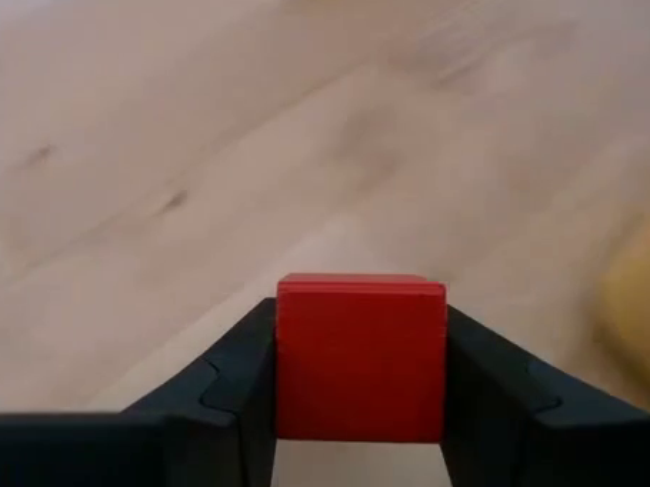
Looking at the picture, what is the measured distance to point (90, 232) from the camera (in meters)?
0.155

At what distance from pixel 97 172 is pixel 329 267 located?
9.0 centimetres

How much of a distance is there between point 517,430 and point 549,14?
0.748ft

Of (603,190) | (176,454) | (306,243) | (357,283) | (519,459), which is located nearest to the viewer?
(176,454)

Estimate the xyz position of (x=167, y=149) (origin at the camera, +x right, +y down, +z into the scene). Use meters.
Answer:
(-0.059, -0.035, 0.170)

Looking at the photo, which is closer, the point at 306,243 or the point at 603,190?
the point at 306,243

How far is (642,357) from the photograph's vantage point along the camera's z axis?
0.569 ft

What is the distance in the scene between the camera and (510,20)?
0.724ft

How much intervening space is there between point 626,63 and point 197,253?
218 mm

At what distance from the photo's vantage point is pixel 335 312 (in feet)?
0.265

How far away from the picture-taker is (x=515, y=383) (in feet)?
0.219

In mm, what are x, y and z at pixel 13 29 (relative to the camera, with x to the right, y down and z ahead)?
(-121, -83, 173)

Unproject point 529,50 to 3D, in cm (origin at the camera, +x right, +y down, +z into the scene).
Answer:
(9.4, -8.9, 21.7)

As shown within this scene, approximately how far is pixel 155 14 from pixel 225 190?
0.276 feet

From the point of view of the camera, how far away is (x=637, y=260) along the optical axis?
17.6 centimetres

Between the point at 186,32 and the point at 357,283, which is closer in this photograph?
the point at 357,283

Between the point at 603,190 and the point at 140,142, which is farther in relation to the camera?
the point at 603,190

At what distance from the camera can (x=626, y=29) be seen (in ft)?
0.762

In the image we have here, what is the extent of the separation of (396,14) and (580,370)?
0.166 meters

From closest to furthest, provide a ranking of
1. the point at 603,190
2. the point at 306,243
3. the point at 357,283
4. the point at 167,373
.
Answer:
the point at 357,283, the point at 167,373, the point at 306,243, the point at 603,190

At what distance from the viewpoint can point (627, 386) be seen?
0.173m

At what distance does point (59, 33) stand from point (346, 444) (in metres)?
0.187

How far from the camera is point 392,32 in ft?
0.676
